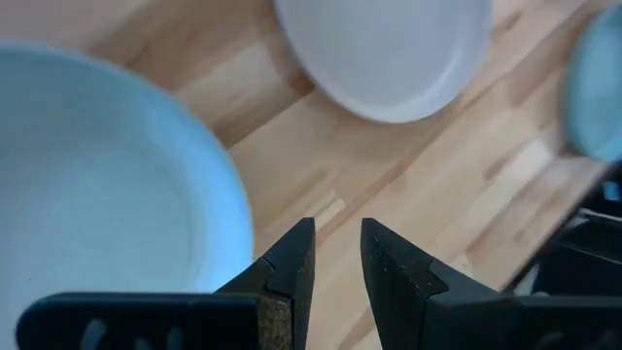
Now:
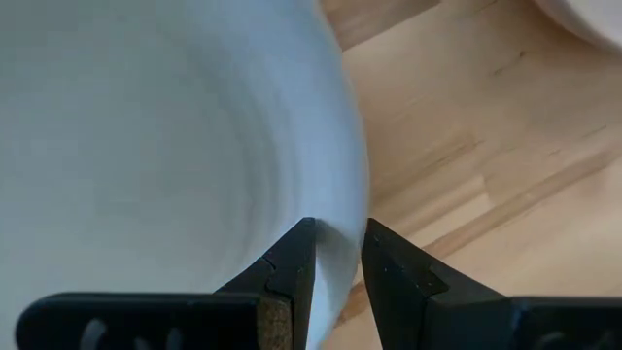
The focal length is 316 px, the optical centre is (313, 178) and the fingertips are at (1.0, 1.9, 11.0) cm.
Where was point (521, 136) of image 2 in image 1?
[352, 164]
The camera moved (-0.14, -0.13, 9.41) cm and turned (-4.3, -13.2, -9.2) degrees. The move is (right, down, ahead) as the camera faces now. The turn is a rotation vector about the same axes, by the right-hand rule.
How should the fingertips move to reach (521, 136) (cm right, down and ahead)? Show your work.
Match in image 1: (352, 164)
Lens distortion: small
Corrected for the turn = (352, 164) rotated by (4.3, 13.2, 9.2) degrees = (434, 152)
Disparity in x = 434 - 521 = -87 px
Pixels from centre = 434 - 313 = 121 px
Depth = (focal length × move right - pixels from centre × move ahead) / disparity = (316 × (-0.14) - 121 × 9.41) / (-87) = (-44.24 - 1138.61) / (-87) = -1182.85 / (-87) = 13.6 cm
Right of the camera = (x - centre x) × depth / focal length = (521 - 313) × 13.6 / 316 = 9.0 cm
Down from the camera = (y - centre y) × depth / focal length = (136 - 178) × 13.6 / 316 = -1.8 cm
From the fingertips = (right, down, depth) - fingertips = (9.0, -1.8, 13.6) - (1.0, 1.9, 11.0) = (8.0, -3.7, 2.6) cm
Between the fingers? no
